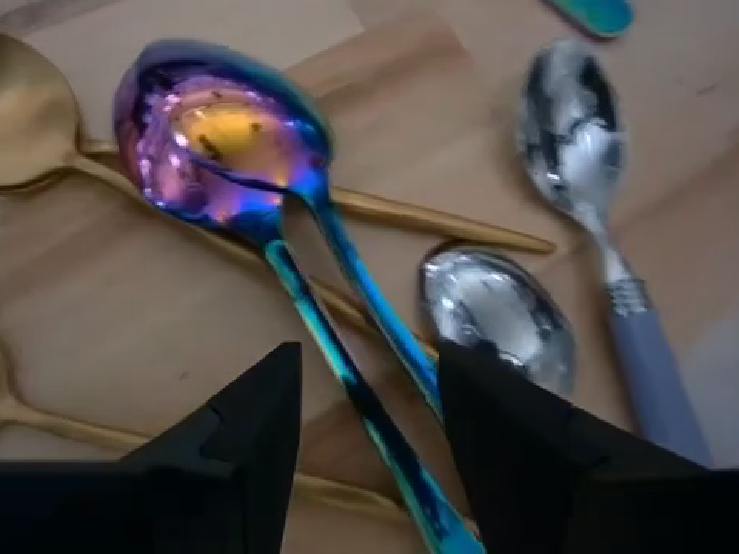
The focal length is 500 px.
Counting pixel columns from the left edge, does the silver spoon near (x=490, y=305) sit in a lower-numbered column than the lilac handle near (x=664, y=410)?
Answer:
yes
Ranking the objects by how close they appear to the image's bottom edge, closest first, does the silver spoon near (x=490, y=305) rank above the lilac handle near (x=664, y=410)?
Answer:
no
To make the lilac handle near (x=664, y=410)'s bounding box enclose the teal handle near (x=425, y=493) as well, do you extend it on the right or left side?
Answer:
left
